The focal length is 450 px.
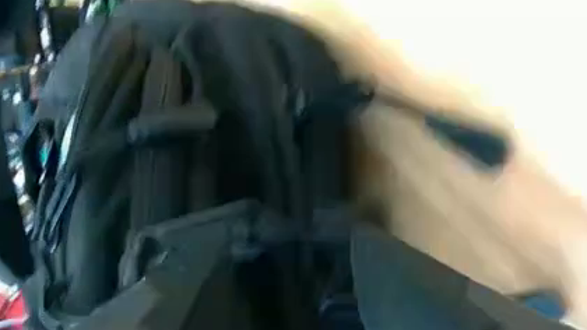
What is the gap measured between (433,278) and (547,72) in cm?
9.6

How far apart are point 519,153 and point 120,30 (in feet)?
0.533

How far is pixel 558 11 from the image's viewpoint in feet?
0.449

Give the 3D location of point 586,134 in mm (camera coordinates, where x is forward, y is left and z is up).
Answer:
(136, -83, 9)

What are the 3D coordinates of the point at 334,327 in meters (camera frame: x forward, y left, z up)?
(0.160, -0.014, -0.057)

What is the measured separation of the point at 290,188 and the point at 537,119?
84 millimetres

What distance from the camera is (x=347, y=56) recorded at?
214 mm

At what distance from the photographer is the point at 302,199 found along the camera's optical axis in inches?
6.70

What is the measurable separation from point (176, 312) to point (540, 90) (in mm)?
130

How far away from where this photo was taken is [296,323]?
156 mm

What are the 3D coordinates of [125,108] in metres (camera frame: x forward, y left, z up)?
(0.175, 0.068, 0.023)

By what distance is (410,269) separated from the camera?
0.081 metres

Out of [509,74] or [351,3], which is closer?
[509,74]

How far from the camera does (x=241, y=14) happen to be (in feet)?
0.643

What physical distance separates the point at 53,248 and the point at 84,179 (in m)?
0.032

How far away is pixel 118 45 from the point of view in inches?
7.27

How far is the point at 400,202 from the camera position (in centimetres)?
20.0

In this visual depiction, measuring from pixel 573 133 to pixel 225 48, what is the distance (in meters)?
0.125

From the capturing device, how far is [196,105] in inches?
6.76
